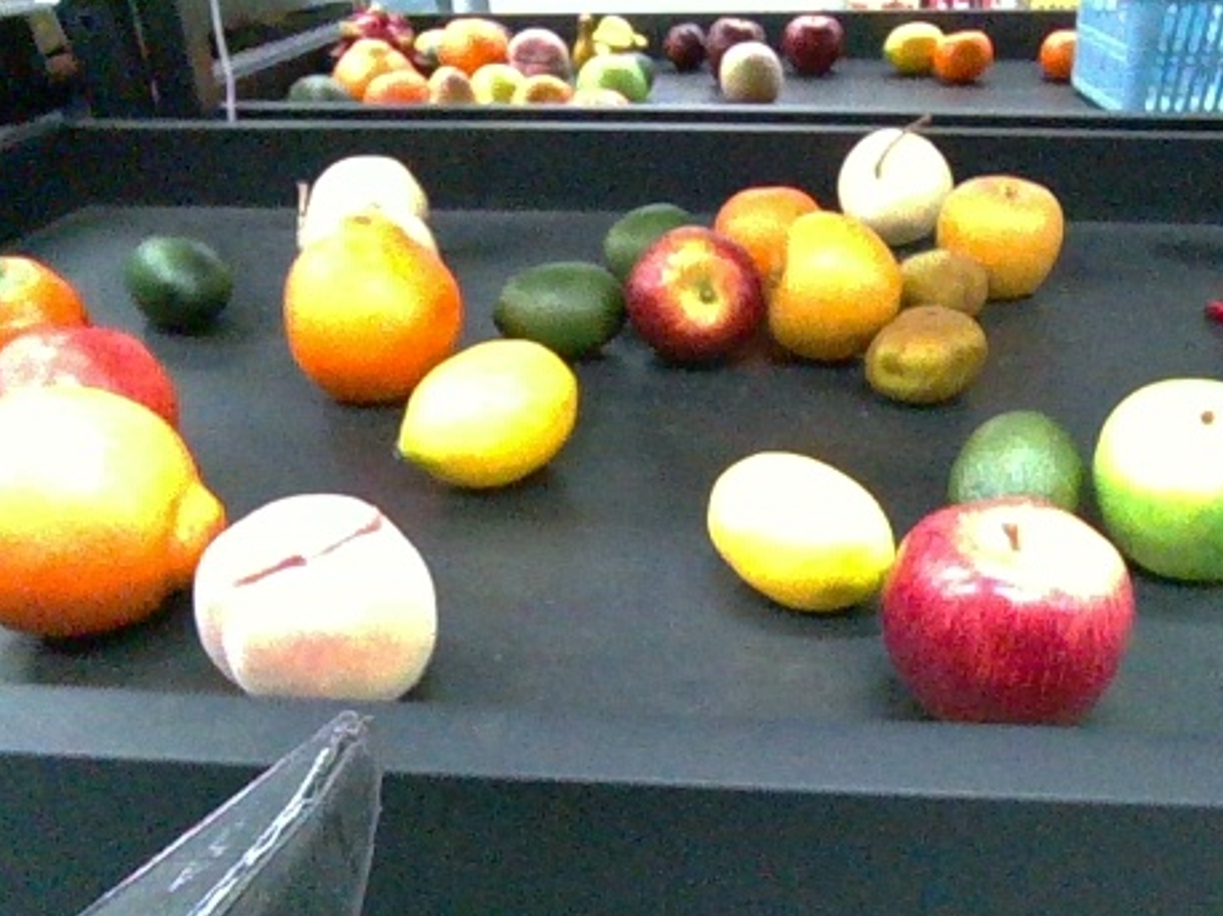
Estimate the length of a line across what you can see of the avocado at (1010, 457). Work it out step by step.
True size ≈ 5.3 cm
Opposite edges: (959, 453), (1078, 463)
Size in the image = √((1078 − 959)² + (463 − 453)²) = 119 px
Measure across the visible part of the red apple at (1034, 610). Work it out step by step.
True size ≈ 8.2 cm
Opposite edges: (879, 604), (1133, 614)
Size in the image = √((1133 − 879)² + (614 − 604)²) = 254 px
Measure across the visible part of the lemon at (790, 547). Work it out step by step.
True size ≈ 6.2 cm
Opposite edges: (767, 596), (832, 464)
Size in the image = √((832 − 767)² + (596 − 464)²) = 147 px
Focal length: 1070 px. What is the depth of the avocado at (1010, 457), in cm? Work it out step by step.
Distance from the camera = focal length × true size ÷ size in the image = 1070 × 5.3 ÷ 119 = 47.7 cm
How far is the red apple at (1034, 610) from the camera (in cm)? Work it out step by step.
Distance from the camera = focal length × true size ÷ size in the image = 1070 × 8.2 ÷ 254 = 34.5 cm
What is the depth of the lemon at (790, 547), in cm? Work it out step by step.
Distance from the camera = focal length × true size ÷ size in the image = 1070 × 6.2 ÷ 147 = 45.1 cm
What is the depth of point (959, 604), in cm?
33.5
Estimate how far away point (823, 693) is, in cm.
38.5
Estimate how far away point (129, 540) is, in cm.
38.5
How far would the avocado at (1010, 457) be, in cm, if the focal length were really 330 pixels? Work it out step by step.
Distance from the camera = focal length × true size ÷ size in the image = 330 × 5.3 ÷ 119 = 14.7 cm
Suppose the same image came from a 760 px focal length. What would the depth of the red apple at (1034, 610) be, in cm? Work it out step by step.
Distance from the camera = focal length × true size ÷ size in the image = 760 × 8.2 ÷ 254 = 24.5 cm
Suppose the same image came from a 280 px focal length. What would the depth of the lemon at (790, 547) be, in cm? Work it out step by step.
Distance from the camera = focal length × true size ÷ size in the image = 280 × 6.2 ÷ 147 = 11.8 cm
